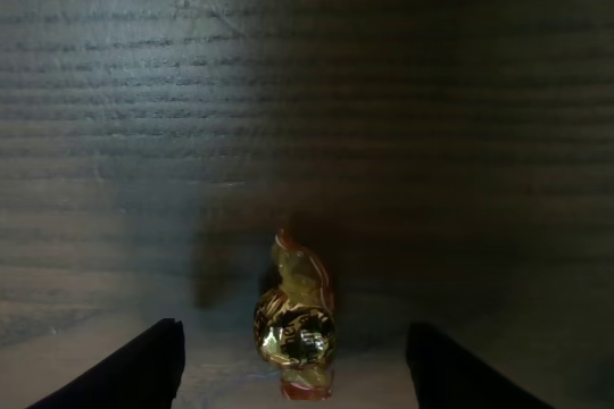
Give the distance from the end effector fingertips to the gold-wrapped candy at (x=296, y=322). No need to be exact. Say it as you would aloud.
one centimetre
